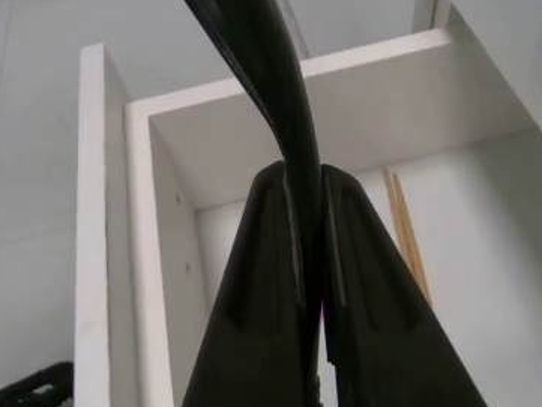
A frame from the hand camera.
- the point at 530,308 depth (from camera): 37 centimetres
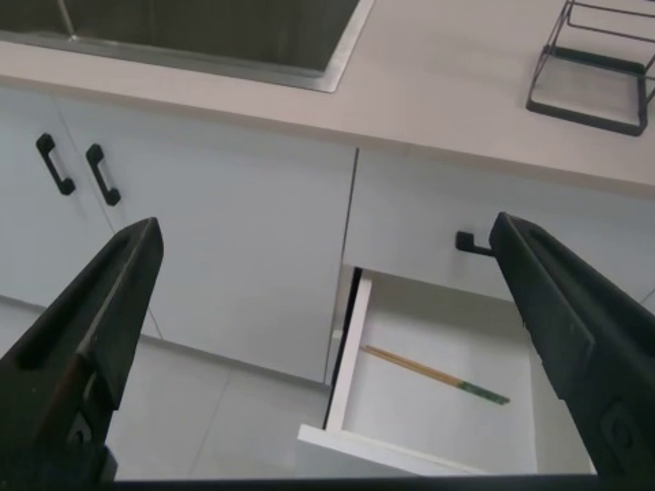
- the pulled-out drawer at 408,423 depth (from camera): 66 centimetres
